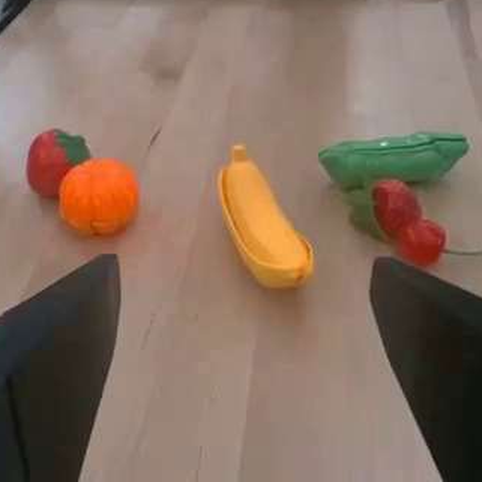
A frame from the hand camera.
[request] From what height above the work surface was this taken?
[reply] About 23.7 cm.
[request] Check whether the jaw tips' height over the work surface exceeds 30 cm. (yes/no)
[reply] No.
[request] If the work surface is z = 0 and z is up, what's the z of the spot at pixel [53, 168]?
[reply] About 3.1 cm.
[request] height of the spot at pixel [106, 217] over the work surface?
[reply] About 2.2 cm.
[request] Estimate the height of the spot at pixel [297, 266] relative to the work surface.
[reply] About 3.4 cm.
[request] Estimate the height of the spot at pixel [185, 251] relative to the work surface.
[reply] About 0.0 cm.
